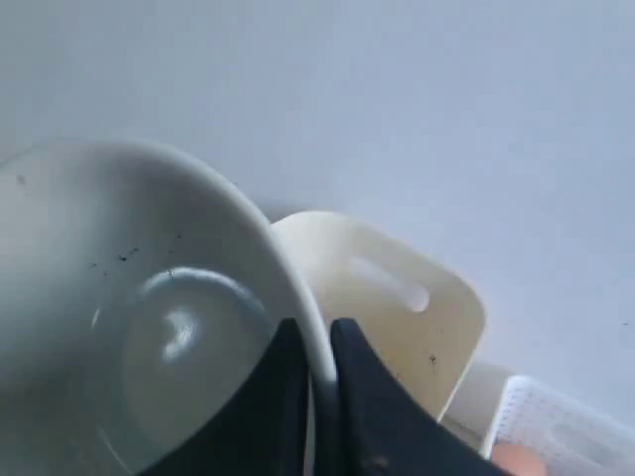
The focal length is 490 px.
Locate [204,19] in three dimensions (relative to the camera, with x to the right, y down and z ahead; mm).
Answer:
(-95, -171, 422)

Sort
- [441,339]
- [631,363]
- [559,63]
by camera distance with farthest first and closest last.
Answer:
1. [441,339]
2. [631,363]
3. [559,63]

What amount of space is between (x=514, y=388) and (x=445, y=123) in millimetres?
210

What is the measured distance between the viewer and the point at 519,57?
1.013 ft

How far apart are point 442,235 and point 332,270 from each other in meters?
0.104

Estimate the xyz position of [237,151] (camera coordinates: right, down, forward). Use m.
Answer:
(-0.073, -0.063, 0.456)

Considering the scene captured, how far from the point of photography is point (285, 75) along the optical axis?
400mm

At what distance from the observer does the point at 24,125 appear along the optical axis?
62.3cm

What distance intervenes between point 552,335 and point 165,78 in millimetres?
401

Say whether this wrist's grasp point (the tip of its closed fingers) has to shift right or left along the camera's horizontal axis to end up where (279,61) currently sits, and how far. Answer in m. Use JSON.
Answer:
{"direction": "left", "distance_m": 0.031}

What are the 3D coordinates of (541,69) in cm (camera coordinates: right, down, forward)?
(14.0, -9.2, 30.6)

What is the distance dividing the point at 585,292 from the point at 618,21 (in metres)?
0.175

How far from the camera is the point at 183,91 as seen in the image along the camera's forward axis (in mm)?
465

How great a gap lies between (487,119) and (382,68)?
83mm

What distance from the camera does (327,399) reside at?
0.288 feet

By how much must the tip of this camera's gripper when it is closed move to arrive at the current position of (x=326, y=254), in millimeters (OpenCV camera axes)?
(8, -2, 308)

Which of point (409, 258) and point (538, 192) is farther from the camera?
point (409, 258)

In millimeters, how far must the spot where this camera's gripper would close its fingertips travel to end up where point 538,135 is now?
261

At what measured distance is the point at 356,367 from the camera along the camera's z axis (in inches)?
3.58

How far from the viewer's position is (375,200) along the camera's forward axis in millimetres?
400

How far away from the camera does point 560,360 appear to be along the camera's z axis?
0.368 meters

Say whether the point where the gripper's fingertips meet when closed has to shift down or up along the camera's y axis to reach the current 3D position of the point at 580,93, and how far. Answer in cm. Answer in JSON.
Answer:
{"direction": "up", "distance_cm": 10.9}

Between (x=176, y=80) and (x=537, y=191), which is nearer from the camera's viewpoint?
(x=537, y=191)

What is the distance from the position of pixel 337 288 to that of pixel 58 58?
0.397 metres

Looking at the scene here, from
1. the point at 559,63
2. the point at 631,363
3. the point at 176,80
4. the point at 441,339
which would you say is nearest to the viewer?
the point at 559,63

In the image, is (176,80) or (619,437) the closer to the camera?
(619,437)

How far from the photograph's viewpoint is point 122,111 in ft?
1.699
